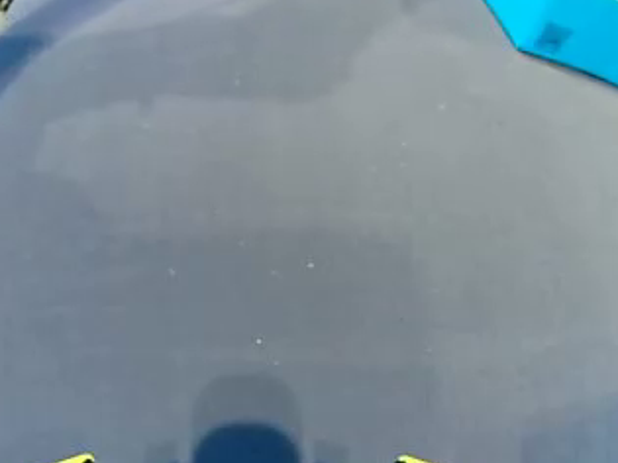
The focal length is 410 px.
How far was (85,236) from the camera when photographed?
27.2 cm

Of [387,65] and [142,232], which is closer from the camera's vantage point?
[142,232]

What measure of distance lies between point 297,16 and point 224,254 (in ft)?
0.925

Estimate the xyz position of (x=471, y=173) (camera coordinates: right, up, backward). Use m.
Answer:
(0.141, 0.054, -0.338)

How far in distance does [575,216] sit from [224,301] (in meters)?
0.332

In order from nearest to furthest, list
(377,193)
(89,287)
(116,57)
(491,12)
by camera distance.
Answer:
(89,287)
(377,193)
(116,57)
(491,12)

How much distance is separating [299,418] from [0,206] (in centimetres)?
29.0

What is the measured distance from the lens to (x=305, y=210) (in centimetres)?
30.0

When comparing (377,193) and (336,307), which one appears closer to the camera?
(336,307)

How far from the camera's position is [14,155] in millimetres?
296

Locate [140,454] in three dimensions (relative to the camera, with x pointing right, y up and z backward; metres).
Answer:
(-0.104, -0.137, -0.214)

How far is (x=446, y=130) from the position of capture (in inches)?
13.98

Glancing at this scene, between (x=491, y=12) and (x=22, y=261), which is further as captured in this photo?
(x=491, y=12)

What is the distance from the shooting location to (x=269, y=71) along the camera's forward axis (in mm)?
359

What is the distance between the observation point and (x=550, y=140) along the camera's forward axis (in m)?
0.378

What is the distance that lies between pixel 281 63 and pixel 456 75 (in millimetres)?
178

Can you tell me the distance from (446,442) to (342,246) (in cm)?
15.4

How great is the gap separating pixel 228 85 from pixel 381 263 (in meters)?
0.201

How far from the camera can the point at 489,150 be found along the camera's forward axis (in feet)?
1.161

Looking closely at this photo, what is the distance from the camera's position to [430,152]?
0.341 m

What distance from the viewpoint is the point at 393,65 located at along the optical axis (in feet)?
1.259

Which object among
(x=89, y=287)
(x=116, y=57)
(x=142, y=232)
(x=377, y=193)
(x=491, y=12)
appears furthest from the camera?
(x=491, y=12)

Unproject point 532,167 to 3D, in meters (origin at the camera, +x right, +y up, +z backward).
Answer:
(0.215, 0.070, -0.355)
